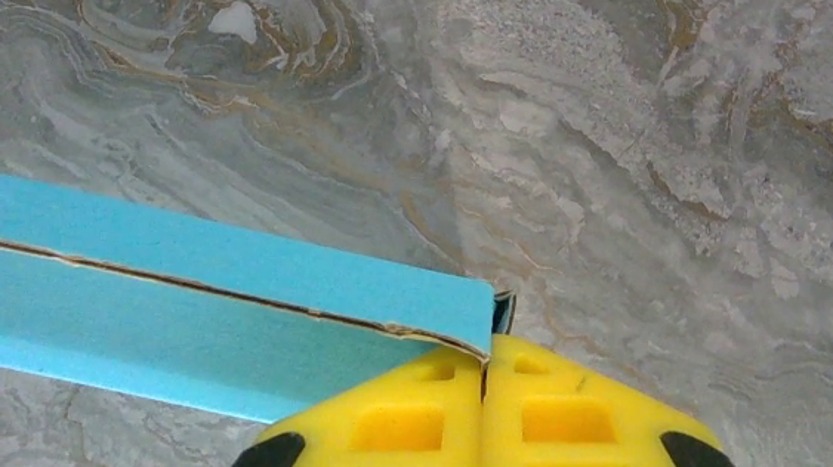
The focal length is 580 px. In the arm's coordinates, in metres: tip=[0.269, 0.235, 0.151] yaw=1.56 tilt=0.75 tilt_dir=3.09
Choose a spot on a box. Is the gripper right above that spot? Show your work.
Box: pixel (133, 299)
Going straight down, the gripper lands at: (468, 350)
Offset right in the image ≈ -0.054 m
Offset up in the image ≈ 0.011 m
Image right, in the arm's axes = (cos(yaw), sin(yaw)) = (cos(1.56), sin(1.56)) = (0.011, 1.000)
Image up, in the arm's axes = (-sin(yaw), cos(yaw)) = (-1.000, 0.011)
Move = offset right · image right + offset up · image up = -0.054 · (0.011, 1.000) + 0.011 · (-1.000, 0.011) = (-0.012, -0.054) m
New position = tip + move = (0.269, 0.235) + (-0.012, -0.054) = (0.257, 0.181) m
Length of the move = √((-0.012)² + (-0.054)²) = 0.055 m
Lined up (within 0.02 m)? 0.055 ≥ 0.02, so no
